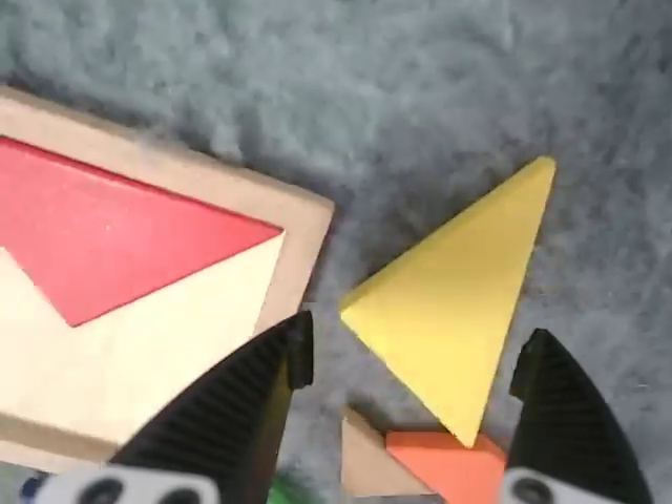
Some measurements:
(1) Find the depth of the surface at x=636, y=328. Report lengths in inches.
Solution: Approx. 5.7 inches
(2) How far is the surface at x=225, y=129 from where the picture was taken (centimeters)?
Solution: Approx. 12.0 centimeters
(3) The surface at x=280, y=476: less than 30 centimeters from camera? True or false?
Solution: True
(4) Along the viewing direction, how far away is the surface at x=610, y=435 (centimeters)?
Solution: Approx. 8.3 centimeters
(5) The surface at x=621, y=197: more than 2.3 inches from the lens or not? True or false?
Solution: True
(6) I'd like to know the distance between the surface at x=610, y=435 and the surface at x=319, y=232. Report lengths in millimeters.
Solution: Approx. 76 millimeters
